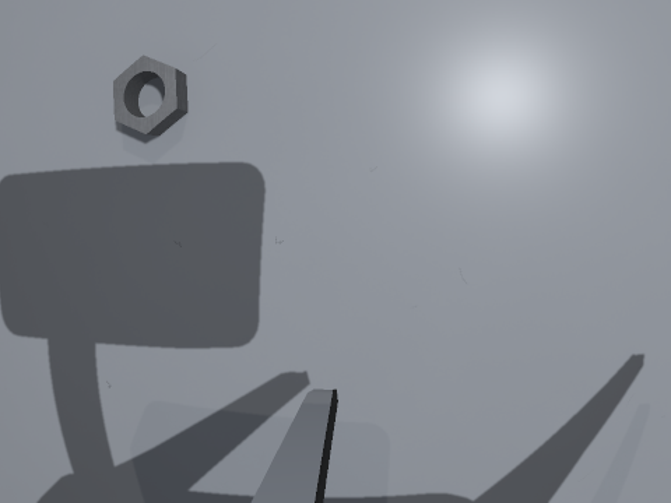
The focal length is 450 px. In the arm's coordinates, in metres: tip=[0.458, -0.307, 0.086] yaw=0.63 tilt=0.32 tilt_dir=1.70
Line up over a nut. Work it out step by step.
Nut: pixel (133, 88)
Spot straight below the gripper: (524, 351)
Offset right in the image ~ -0.100 m
Offset up in the image ~ 0.069 m
Image right, in the arm's axes = (cos(yaw), sin(yaw)) = (cos(0.63), sin(0.63)) = (0.808, 0.589)
Image up, in the arm's axes = (-sin(yaw), cos(yaw)) = (-0.589, 0.808)
Move = offset right * image right + offset up * image up = -0.100 * (0.808, 0.589) + 0.069 * (-0.589, 0.808) = (-0.121, -0.003) m
Target = tip + move = (0.458, -0.307) + (-0.121, -0.003) = (0.337, -0.310) m
Length of the move = sqrt((-0.121)**2 + (-0.003)**2) = 0.121 m
Lined up to begin with (within 0.02 m)? 0.121 >= 0.02, so no
